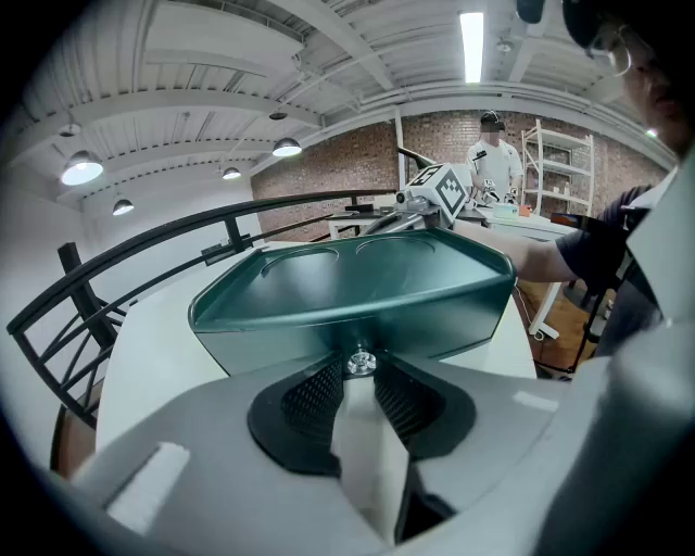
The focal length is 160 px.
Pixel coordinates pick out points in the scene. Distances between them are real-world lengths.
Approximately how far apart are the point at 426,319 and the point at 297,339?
74mm

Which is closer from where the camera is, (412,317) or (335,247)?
(412,317)

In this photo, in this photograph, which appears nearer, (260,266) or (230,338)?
(230,338)

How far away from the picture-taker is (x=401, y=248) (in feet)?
0.533

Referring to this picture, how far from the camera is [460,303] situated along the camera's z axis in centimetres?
8.5

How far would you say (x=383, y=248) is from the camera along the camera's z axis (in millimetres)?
170

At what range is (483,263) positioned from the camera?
0.110m

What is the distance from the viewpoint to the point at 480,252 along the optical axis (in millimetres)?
119

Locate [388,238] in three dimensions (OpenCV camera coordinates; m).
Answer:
(0.048, -0.048, 0.200)

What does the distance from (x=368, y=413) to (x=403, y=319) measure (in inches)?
2.70

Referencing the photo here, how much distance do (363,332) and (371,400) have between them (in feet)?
0.182

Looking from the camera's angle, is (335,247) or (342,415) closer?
(342,415)

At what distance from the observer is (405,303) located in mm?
83

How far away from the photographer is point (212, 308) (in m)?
0.101

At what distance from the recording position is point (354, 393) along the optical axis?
0.332 feet

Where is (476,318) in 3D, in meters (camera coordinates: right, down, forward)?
(0.086, 0.029, 0.094)

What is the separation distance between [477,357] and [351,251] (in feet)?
0.506
